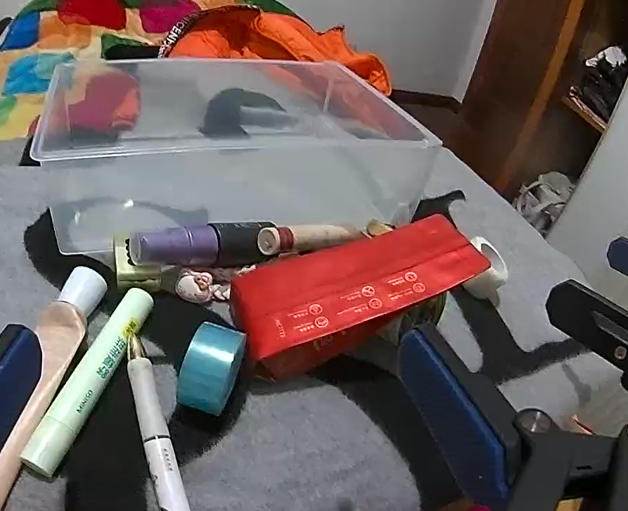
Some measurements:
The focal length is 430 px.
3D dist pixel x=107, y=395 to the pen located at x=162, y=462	0.046 meters
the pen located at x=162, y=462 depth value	0.149 meters
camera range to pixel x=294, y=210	0.278 meters
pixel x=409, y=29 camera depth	2.076 meters
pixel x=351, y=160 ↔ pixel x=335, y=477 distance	0.182 meters
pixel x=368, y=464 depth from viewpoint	0.183 meters
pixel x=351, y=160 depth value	0.266 meters
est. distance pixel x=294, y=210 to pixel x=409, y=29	2.213 meters
